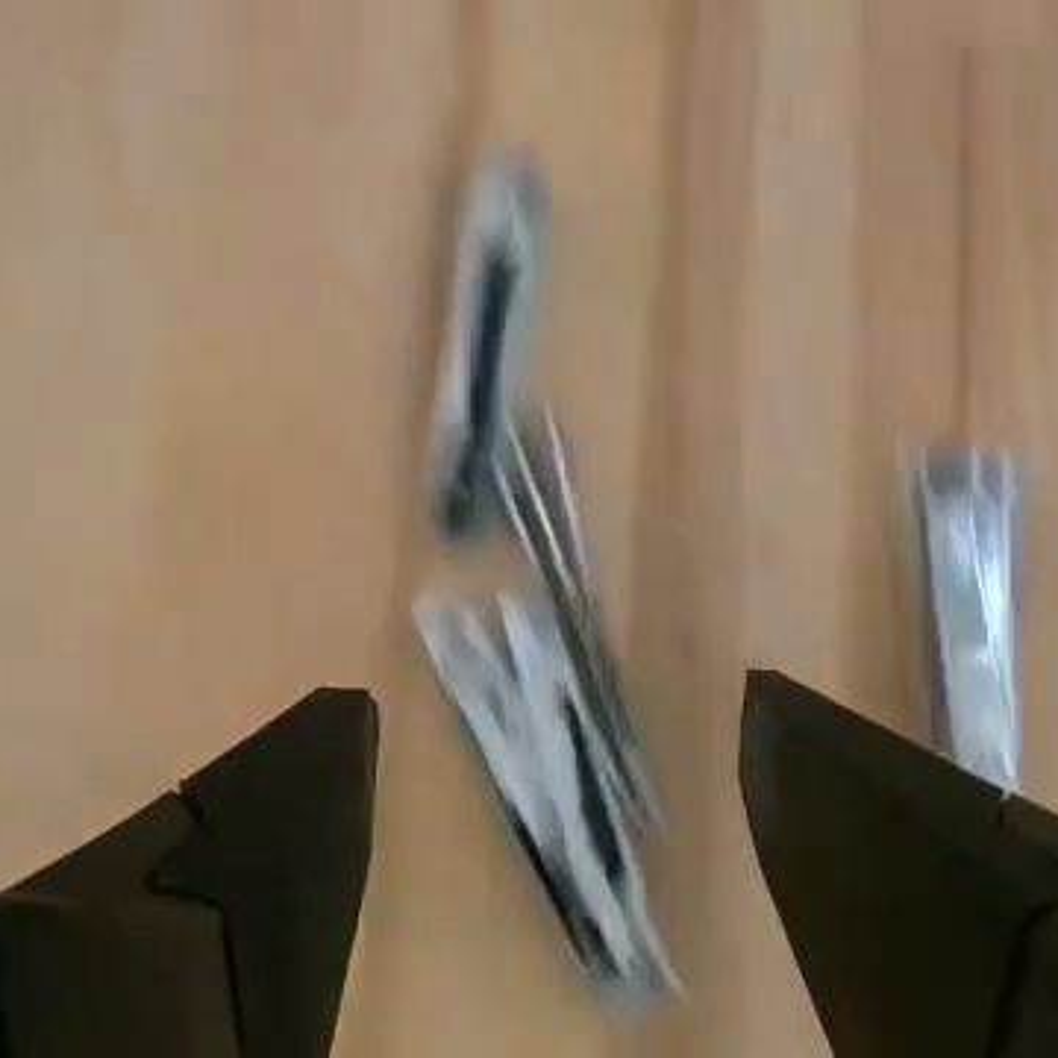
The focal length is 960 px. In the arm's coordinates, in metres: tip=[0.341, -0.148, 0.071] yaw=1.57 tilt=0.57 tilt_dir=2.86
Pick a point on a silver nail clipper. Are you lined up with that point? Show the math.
Silver nail clipper: at (533, 721)
Going straight down, the gripper lands at: (452, 717)
Gap right in the picture ≈ 0.016 m
Gap up in the picture ≈ 0.000 m
Picture right, in the arm's axes = (cos(yaw), sin(yaw)) = (cos(1.57), sin(1.57)) = (0.001, 1.000)
Picture up, in the arm's axes = (-sin(yaw), cos(yaw)) = (-1.000, 0.001)
Move = gap right × picture right + gap up × picture up = 0.016 × (0.001, 1.000) + 0.000 × (-1.000, 0.001) = (0.000, 0.016) m
Goal = tip + move = (0.341, -0.148) + (0.000, 0.016) = (0.341, -0.132) m
Length of the move = √(0.000² + 0.016²) = 0.016 m
Lined up (within 0.02 m)? 0.016 < 0.02, so yes
